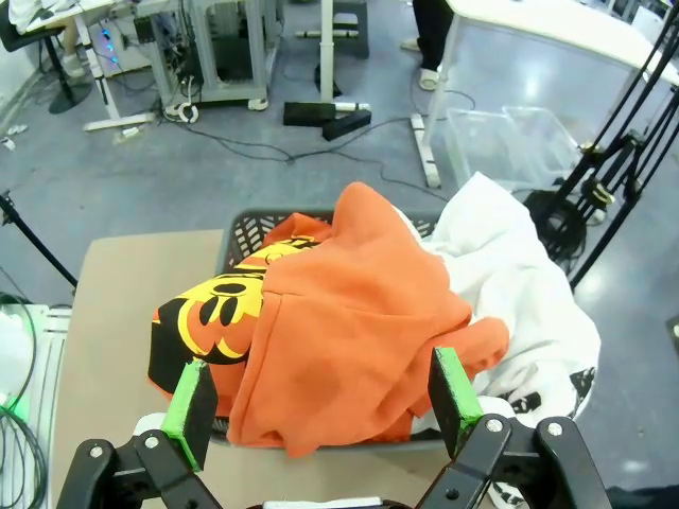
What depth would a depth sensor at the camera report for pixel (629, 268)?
Pixel (629, 268) is at a depth of 5.1 ft.
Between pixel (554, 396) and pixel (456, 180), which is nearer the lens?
Of pixel (456, 180) and pixel (554, 396), the lower depth value goes to pixel (554, 396).
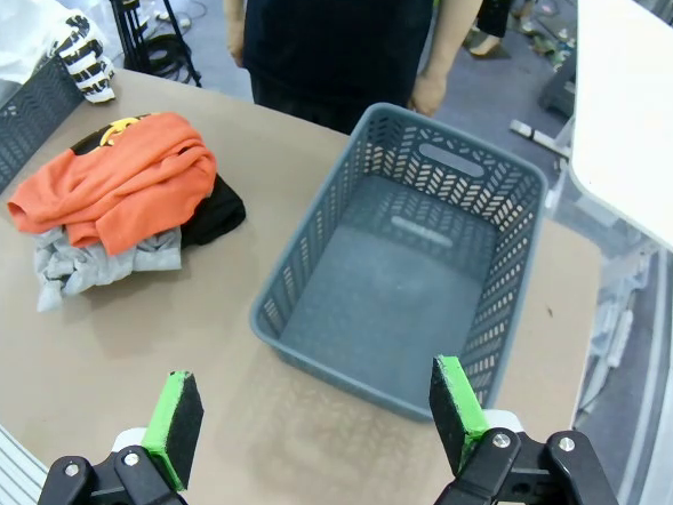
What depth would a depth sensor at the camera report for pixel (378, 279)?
Pixel (378, 279) is at a depth of 1.6 ft.
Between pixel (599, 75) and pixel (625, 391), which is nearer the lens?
Of pixel (625, 391) and pixel (599, 75), the lower depth value goes to pixel (599, 75).
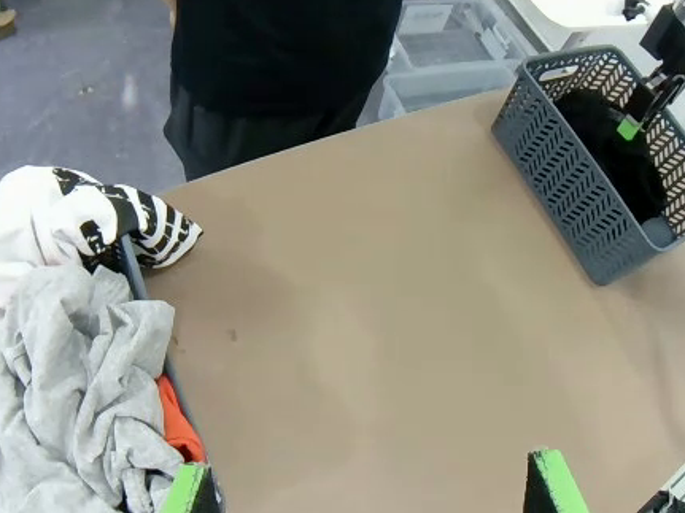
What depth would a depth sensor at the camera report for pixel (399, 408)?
Pixel (399, 408) is at a depth of 1.9 ft.
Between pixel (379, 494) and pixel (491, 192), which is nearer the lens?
Of pixel (491, 192) and pixel (379, 494), the lower depth value goes to pixel (379, 494).
